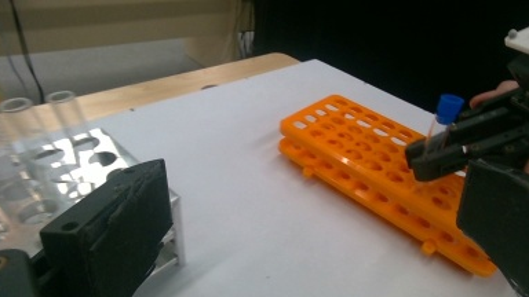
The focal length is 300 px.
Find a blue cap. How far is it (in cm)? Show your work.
Location: (451, 102)
Endpoints: (444, 124), (453, 95)
Apparent size = sqrt((453 - 444)^2 + (124 - 95)^2) = 30 px
True size: about 2.4 cm
Depth = focal length * true size / apparent size = 300 * 2.4 / 30 = 24.0 cm
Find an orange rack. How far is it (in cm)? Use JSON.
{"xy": [343, 142], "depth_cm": 31.5}
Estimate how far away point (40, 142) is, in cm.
18.9
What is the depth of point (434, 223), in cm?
25.9
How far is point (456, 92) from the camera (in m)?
1.02
